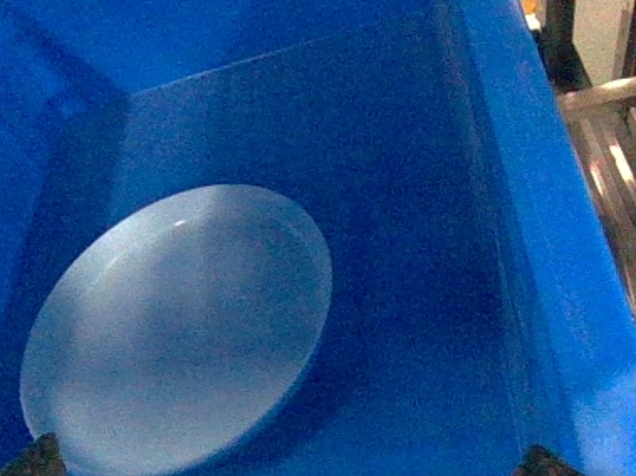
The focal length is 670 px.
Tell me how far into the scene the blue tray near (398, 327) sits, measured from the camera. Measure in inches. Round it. about 13 inches
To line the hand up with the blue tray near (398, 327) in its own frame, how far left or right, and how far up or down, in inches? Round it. right: 3 inches, down: 4 inches
